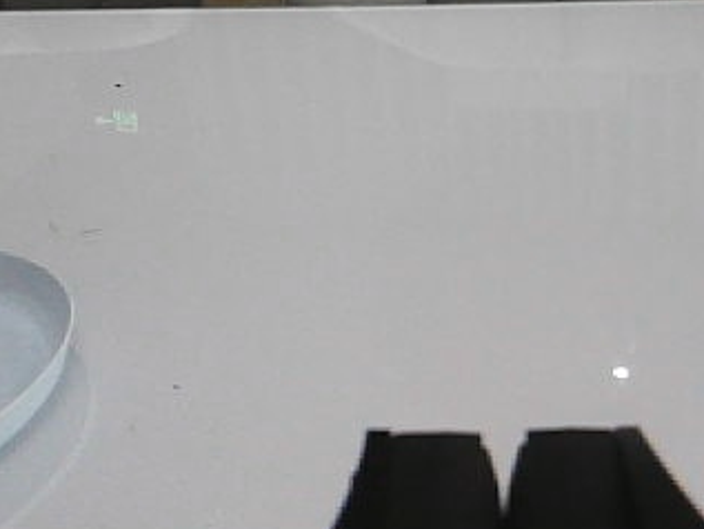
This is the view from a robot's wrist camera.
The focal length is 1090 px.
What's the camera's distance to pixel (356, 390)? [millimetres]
433 millimetres

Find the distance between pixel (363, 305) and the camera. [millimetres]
488 millimetres

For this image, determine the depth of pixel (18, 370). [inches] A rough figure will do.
18 inches

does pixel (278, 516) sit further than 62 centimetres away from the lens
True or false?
False

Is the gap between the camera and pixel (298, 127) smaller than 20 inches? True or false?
False

